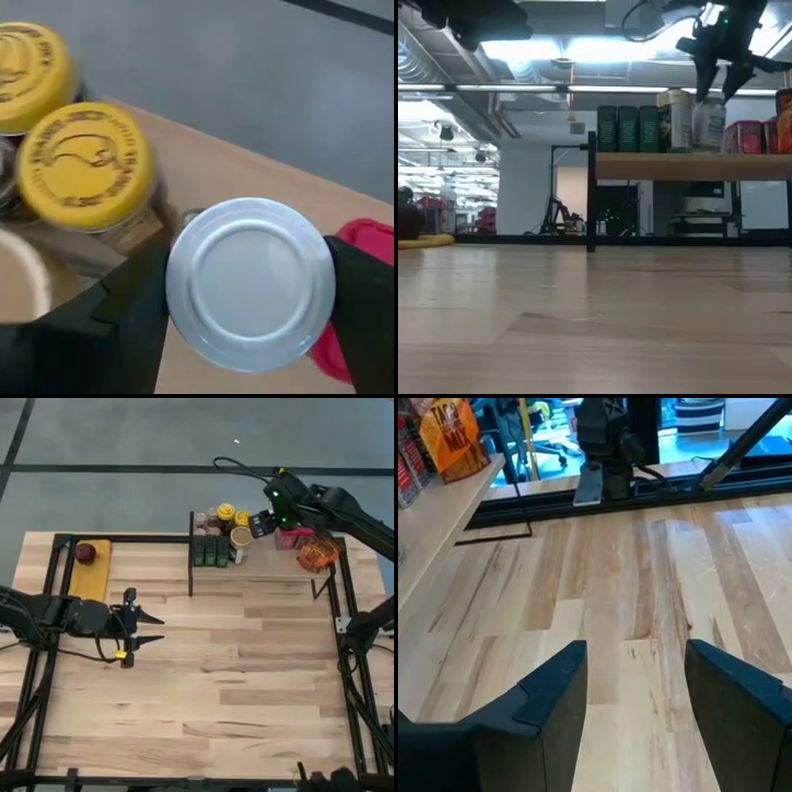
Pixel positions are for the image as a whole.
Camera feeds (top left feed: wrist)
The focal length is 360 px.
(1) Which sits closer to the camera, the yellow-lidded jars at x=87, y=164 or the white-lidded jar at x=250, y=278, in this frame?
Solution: white-lidded jar
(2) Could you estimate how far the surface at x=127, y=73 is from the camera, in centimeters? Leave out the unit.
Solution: 132.0
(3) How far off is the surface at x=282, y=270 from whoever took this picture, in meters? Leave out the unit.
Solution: 0.093
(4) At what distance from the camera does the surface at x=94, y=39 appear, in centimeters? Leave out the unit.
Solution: 137.0
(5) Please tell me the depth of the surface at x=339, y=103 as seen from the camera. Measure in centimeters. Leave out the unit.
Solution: 122.6
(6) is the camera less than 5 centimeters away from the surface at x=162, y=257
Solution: No.
